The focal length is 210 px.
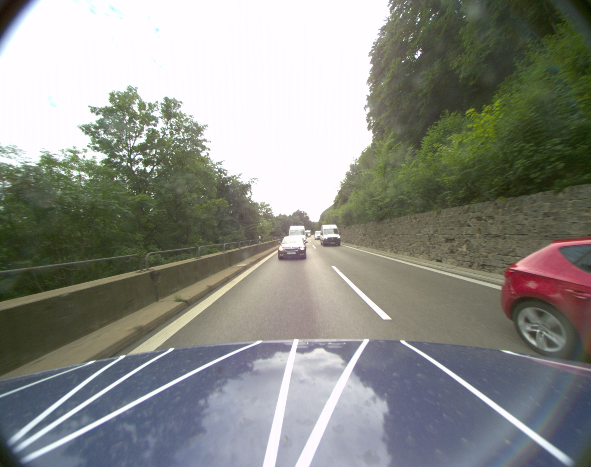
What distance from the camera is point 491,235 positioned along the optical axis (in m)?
6.86

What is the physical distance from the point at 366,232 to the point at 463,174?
40.2 feet

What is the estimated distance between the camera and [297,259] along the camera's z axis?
1354 centimetres

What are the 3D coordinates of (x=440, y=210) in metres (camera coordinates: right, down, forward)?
(6.82, -1.21, 9.81)

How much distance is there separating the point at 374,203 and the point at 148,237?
58.9 feet

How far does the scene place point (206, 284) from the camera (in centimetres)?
685

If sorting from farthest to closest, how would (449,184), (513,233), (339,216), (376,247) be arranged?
(339,216), (376,247), (449,184), (513,233)

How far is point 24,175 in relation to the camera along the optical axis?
7.39 m

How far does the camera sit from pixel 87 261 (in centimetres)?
1061

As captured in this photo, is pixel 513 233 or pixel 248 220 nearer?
pixel 513 233

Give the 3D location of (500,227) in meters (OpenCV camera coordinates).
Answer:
(6.49, -0.27, 6.62)

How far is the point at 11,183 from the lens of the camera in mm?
7203

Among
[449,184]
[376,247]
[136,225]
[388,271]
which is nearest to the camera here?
[388,271]

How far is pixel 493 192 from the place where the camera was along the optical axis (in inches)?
289

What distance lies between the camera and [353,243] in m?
24.8

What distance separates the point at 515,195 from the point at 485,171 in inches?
72.5

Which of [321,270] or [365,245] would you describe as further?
[365,245]

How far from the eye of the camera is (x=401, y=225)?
13254 millimetres

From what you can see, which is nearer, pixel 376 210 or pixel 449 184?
pixel 449 184

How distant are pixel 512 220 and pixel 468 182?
2681 millimetres

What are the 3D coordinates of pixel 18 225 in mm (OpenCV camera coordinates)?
(-11609, -422, 8669)

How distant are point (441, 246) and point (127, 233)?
645 inches

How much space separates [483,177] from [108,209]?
1481 cm
